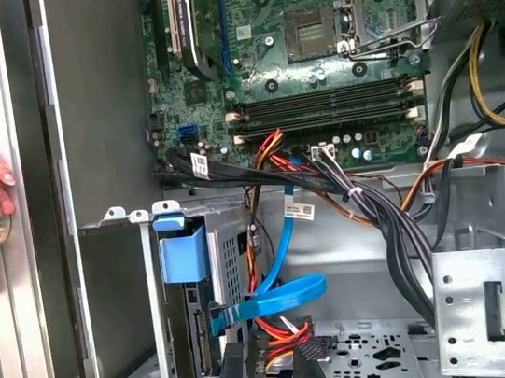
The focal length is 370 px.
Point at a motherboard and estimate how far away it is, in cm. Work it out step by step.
Location: (321, 66)
Edges: (148, 79), (423, 79)
Apparent size = 423 - 148 = 275 px
Real size ≈ 24.3 cm
Depth = focal length · real size / apparent size = 370 · 24.3 / 275 = 32.7 cm
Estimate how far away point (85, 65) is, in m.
0.26
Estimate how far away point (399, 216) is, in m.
0.24
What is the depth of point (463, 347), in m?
0.17
